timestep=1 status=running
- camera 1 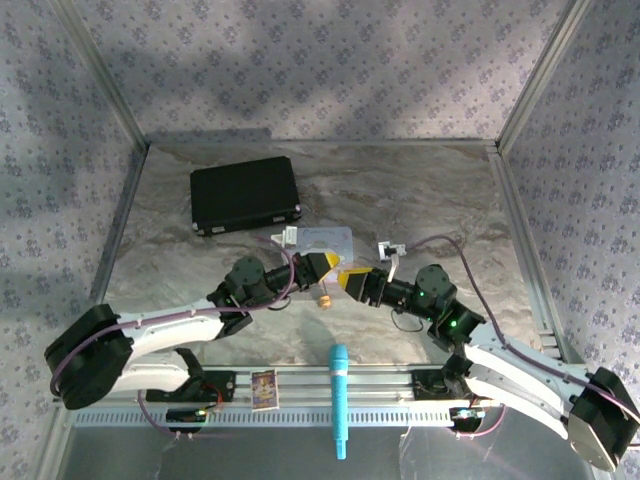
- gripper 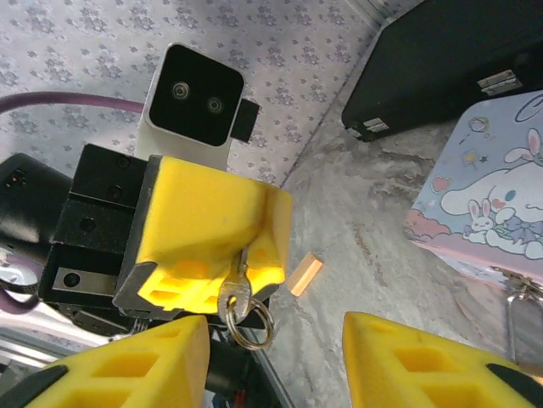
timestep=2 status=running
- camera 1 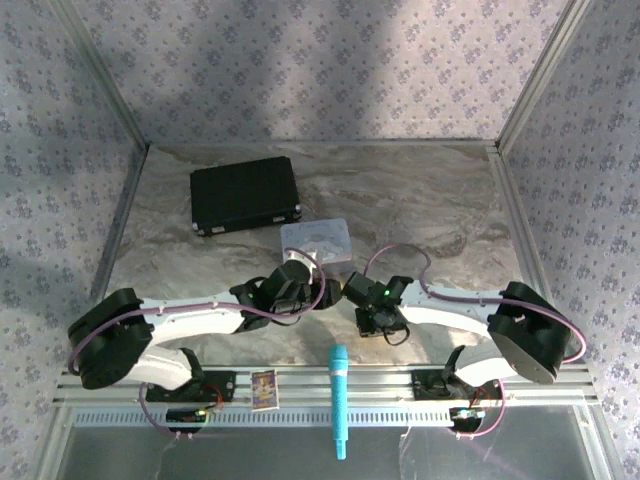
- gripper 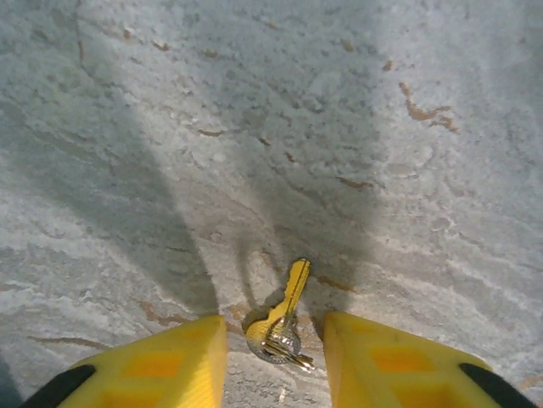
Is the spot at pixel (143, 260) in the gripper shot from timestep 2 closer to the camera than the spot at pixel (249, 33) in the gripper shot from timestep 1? Yes.
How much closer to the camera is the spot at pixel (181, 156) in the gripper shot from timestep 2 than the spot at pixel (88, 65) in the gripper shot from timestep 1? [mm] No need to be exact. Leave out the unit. 537
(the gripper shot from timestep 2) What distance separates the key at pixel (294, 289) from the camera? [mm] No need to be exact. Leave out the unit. 89
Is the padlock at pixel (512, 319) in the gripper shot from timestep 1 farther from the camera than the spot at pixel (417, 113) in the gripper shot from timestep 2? Yes.
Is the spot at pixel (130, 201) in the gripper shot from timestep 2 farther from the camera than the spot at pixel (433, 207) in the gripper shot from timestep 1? No.
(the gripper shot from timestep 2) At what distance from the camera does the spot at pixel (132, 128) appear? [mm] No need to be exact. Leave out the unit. 79
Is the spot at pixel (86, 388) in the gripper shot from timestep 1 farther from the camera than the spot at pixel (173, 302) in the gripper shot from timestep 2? No.
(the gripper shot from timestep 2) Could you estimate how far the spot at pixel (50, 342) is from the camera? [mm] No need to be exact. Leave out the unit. 104
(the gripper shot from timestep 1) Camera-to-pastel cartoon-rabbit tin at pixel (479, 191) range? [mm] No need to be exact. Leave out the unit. 228
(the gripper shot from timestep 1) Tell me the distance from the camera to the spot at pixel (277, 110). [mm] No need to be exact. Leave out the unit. 741
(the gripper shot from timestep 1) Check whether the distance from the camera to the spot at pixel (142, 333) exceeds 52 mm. Yes.
